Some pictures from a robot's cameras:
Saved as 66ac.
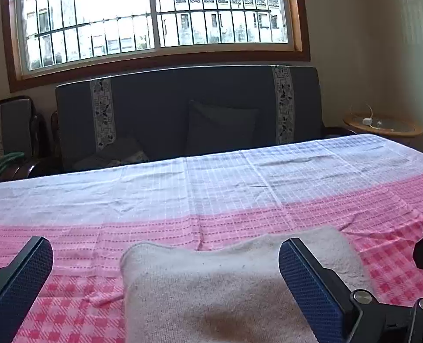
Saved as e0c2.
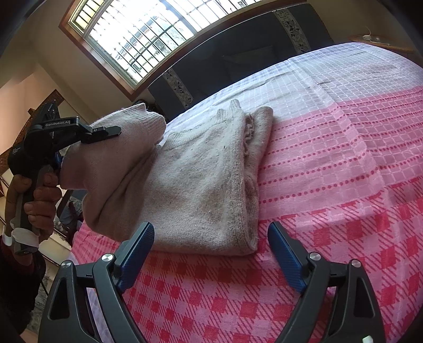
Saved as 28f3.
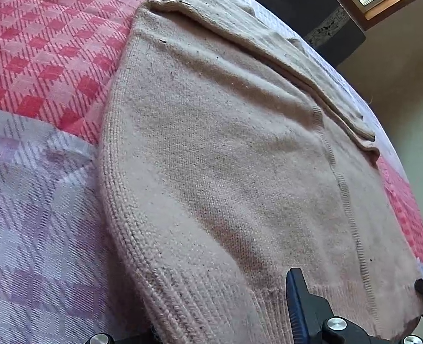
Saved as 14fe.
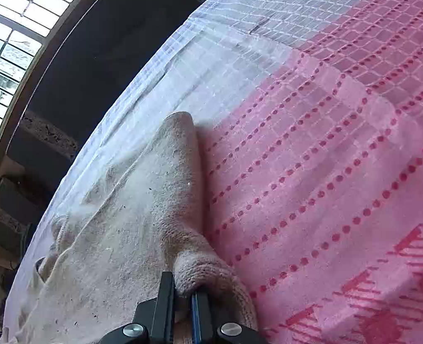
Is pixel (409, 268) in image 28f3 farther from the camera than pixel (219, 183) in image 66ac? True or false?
False.
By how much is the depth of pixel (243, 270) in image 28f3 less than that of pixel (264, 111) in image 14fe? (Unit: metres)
0.03 m.
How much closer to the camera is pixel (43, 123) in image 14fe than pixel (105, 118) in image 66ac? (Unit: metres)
0.26 m.
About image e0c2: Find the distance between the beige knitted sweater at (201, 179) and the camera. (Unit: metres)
0.16 m.
